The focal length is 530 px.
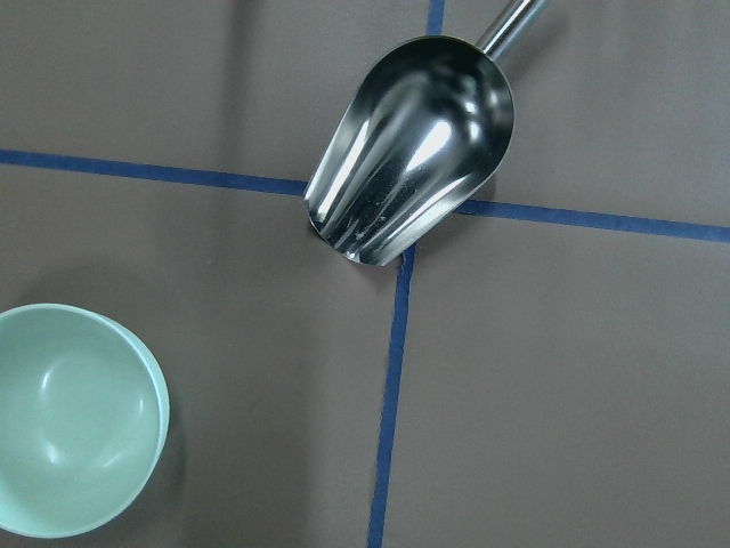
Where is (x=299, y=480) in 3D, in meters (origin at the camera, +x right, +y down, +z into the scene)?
(-0.045, 0.141, 0.357)

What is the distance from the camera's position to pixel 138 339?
1.097ft

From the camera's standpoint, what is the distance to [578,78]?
353mm

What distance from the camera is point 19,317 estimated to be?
0.31 meters

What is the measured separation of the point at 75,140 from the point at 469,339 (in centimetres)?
30.1

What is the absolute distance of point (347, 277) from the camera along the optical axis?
357mm

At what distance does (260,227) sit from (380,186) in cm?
8.7

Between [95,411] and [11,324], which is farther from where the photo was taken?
[95,411]

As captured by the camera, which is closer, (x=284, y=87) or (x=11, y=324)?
(x=11, y=324)

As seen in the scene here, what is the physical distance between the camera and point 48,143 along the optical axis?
0.36 metres

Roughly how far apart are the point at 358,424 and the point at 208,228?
0.549 feet

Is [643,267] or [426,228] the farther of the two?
[643,267]

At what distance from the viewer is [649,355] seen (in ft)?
1.15

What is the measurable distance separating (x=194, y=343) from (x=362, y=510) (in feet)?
0.53

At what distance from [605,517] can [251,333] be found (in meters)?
0.27

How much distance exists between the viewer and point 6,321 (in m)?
0.31

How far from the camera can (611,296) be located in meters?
0.35

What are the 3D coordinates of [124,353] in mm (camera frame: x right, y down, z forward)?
(-159, 53, 347)

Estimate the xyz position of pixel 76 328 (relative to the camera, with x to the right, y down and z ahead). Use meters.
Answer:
(-0.182, 0.035, 0.331)

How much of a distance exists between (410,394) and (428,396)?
0.01 m

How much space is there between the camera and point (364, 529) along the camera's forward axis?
356 millimetres
